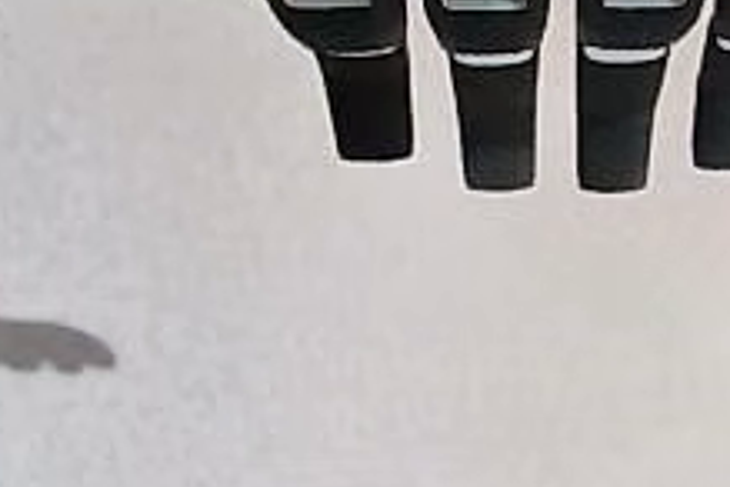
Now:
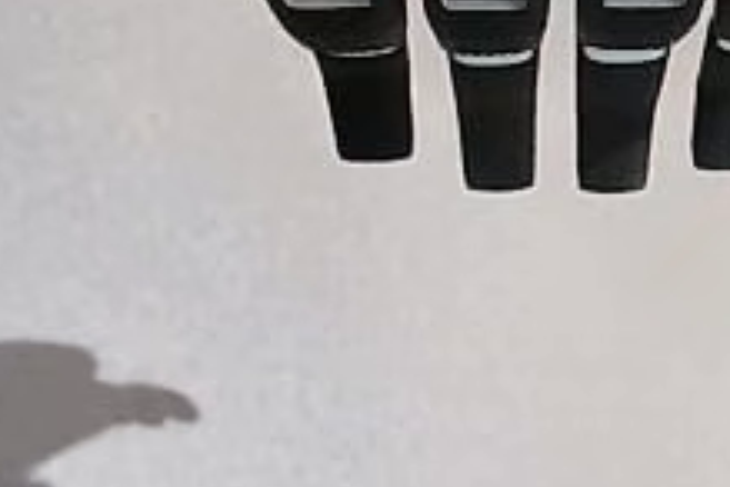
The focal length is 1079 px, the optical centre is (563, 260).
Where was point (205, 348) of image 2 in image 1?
[50, 275]
